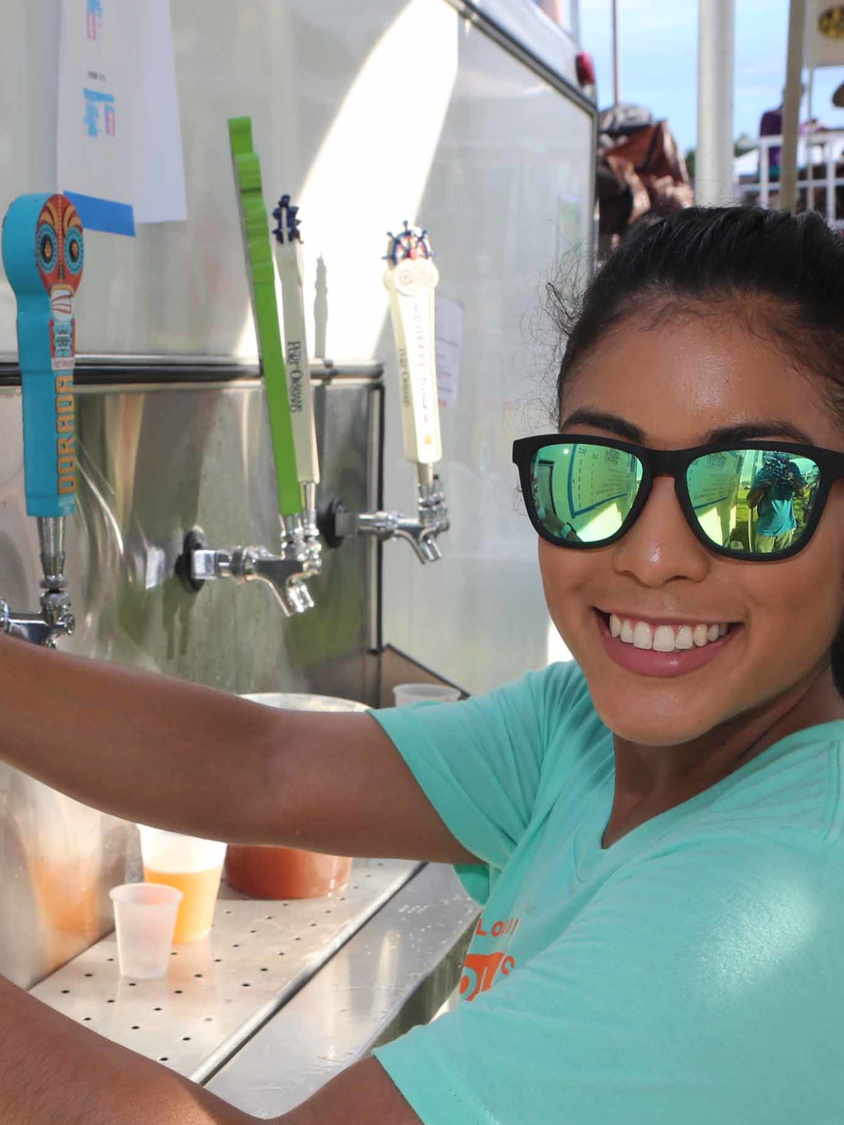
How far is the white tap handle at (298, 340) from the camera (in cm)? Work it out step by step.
Edge pixels: (283, 195), (312, 486)
Real size ≈ 35.8 cm
Size in pixels = √((312 − 283)² + (486 − 195)²) = 292 px
Focal length ≈ 1620 px
Distance from the camera = focal length × real size ÷ size in pixels = 1620 × 35.8 ÷ 292 = 198.6 cm
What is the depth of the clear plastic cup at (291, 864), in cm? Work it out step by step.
Edge pixels: (303, 694), (285, 899)
Real size ≈ 24.5 cm
Size in pixels = √((303 − 285)² + (899 − 694)²) = 206 px
Distance from the camera = focal length × real size ÷ size in pixels = 1620 × 24.5 ÷ 206 = 192.7 cm
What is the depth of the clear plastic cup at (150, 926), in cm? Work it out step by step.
Edge pixels: (145, 882), (145, 981)
Real size ≈ 10.0 cm
Size in pixels = 981 − 882 = 99 px
Distance from the camera = focal length × real size ÷ size in pixels = 1620 × 10.0 ÷ 99 = 163.6 cm
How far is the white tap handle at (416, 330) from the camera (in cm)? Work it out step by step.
Edge pixels: (410, 225), (416, 464)
Real size ≈ 33.6 cm
Size in pixels = √((416 − 410)² + (464 − 225)²) = 239 px
Distance from the camera = focal length × real size ÷ size in pixels = 1620 × 33.6 ÷ 239 = 227.7 cm
